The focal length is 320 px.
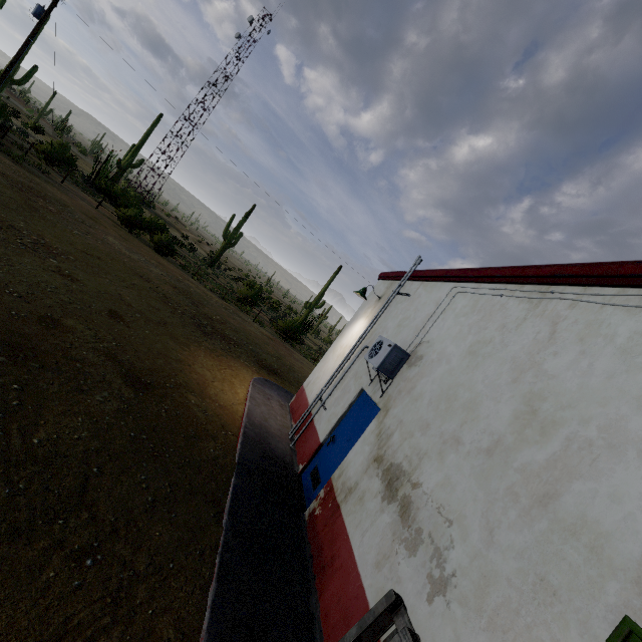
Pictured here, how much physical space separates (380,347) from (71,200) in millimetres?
20530

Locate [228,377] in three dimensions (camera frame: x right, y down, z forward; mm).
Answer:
(-2568, 1568, 8883)

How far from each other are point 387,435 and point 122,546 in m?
3.38

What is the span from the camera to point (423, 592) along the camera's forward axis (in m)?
2.90

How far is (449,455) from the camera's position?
3582 mm

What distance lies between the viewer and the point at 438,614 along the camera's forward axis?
2.68m

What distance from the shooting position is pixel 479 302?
4.86 meters

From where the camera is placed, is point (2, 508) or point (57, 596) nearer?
point (57, 596)

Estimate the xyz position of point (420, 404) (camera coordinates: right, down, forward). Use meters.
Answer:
(1.42, 1.19, 4.56)

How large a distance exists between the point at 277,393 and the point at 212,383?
292cm

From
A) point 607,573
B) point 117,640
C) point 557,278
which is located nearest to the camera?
point 607,573

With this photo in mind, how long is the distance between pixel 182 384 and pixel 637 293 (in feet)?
23.2

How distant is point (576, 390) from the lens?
285cm

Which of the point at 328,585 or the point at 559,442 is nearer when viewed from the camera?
the point at 559,442

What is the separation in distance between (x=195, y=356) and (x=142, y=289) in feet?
13.2

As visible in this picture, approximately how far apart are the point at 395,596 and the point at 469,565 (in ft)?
2.55

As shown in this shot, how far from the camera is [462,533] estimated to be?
293 cm

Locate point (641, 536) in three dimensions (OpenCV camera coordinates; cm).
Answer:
(198, 133, 198)

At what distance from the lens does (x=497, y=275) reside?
476 cm

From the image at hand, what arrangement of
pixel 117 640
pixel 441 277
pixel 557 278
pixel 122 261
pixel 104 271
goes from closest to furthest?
pixel 117 640, pixel 557 278, pixel 441 277, pixel 104 271, pixel 122 261

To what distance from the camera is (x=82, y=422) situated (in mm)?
4066

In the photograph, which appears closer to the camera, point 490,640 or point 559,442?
point 490,640

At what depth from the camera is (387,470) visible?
430 cm
